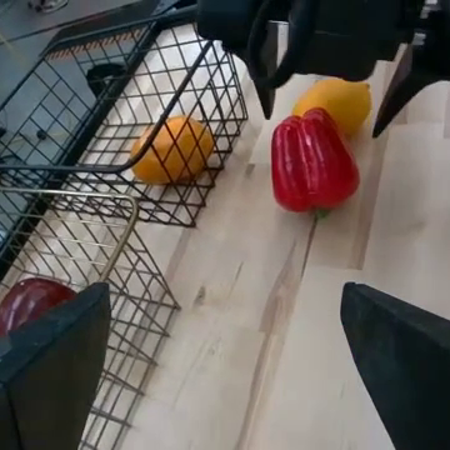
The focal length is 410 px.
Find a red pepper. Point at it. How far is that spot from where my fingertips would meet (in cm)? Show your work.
Where the fingertips would meet: pixel (228, 299), depth ≈ 11.0 cm
Red pepper: pixel (314, 166), depth ≈ 31.1 cm
Forward = object depth - fingertip depth = 31.1 - 11.0 = 20.1 cm
Right of the fingertips ≈ 8.5 cm
Down from the fingertips ≈ -6.7 cm
Total distance = √(forward² + right² + down²) = √(20.1² + 8.5² + (-6.7)²) = 22.8 cm
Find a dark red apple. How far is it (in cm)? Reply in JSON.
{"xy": [35, 294], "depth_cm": 34.8}
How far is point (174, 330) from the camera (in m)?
0.347
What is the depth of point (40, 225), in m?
0.530
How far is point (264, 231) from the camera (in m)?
0.367
